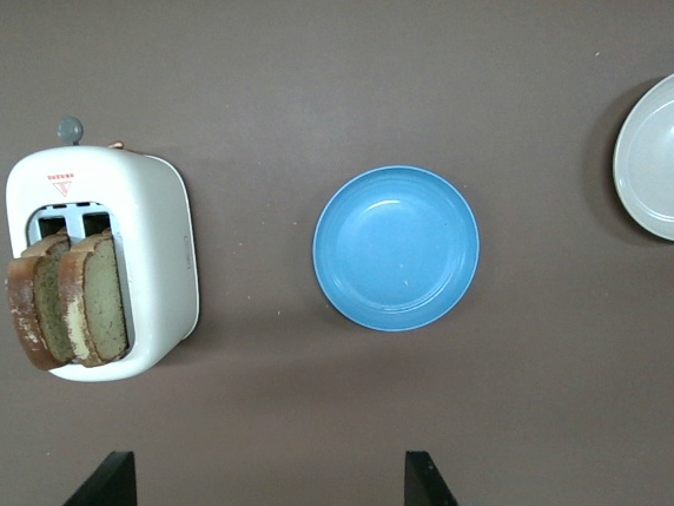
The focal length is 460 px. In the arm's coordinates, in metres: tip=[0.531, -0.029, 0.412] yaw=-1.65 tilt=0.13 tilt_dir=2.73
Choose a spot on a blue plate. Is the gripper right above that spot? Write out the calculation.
Blue plate: pixel (395, 244)
Going straight down, the gripper lands at: (306, 268)
Gap right in the image ≈ 0.110 m
Gap up in the image ≈ 0.029 m
Image right, in the arm's axes = (cos(yaw), sin(yaw)) = (cos(-1.65), sin(-1.65)) = (-0.079, -0.997)
Image up, in the arm's axes = (-sin(yaw), cos(yaw)) = (0.997, -0.079)
Move = gap right × image right + gap up × image up = 0.110 × (-0.079, -0.997) + 0.029 × (0.997, -0.079) = (0.020, -0.112) m
Target = tip + move = (0.531, -0.029) + (0.020, -0.112) = (0.551, -0.141) m
Distance to move = √(0.020² + (-0.112)²) = 0.114 m
Lined up (within 0.02 m)? 0.114 ≥ 0.02, so no
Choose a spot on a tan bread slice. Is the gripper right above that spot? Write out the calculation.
Tan bread slice: pixel (33, 271)
Going straight down, the gripper lands at: (306, 268)
Gap right in the image ≈ -0.210 m
Gap up in the image ≈ 0.037 m
Image right, in the arm's axes = (cos(yaw), sin(yaw)) = (cos(-1.65), sin(-1.65)) = (-0.079, -0.997)
Image up, in the arm's axes = (-sin(yaw), cos(yaw)) = (0.997, -0.079)
Move = gap right × image right + gap up × image up = -0.210 × (-0.079, -0.997) + 0.037 × (0.997, -0.079) = (0.053, 0.206) m
Target = tip + move = (0.531, -0.029) + (0.053, 0.206) = (0.584, 0.177) m
Distance to move = √(0.053² + 0.206²) = 0.213 m
Lined up (within 0.02 m)? 0.213 ≥ 0.02, so no
